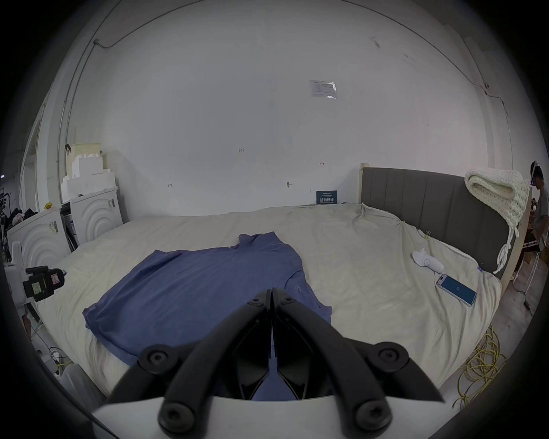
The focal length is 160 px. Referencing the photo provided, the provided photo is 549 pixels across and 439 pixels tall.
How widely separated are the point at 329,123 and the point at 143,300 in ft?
4.789

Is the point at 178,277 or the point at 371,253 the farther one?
the point at 371,253

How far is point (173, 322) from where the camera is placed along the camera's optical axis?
0.271 metres

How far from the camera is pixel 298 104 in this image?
102.4 centimetres

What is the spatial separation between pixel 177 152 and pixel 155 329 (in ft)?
4.133

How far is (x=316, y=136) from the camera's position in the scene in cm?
110.7

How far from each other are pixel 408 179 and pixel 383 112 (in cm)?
90.9

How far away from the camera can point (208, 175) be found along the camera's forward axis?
3.793 feet

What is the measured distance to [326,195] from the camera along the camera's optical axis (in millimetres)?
1246

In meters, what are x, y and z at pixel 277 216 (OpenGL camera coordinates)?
(0.015, 0.020, -0.978)

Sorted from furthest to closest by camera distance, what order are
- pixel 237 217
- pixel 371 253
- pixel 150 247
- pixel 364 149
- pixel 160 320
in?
pixel 364 149, pixel 237 217, pixel 150 247, pixel 371 253, pixel 160 320

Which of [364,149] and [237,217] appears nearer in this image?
[237,217]

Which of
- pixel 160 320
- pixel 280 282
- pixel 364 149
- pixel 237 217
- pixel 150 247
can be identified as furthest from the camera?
pixel 364 149

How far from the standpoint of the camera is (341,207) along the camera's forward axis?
1.054m

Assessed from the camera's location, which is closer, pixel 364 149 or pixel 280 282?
pixel 280 282

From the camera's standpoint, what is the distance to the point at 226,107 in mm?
1005

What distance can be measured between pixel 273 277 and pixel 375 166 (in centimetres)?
130.5

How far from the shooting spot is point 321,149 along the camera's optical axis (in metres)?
1.138

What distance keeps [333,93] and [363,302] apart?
4.632 ft

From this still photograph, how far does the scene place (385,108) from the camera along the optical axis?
1.014m

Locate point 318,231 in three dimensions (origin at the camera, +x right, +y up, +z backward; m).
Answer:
(0.198, -0.050, -0.724)

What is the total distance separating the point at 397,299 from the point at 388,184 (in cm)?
74.0

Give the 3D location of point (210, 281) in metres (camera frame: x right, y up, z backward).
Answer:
(-0.183, -0.173, -0.418)
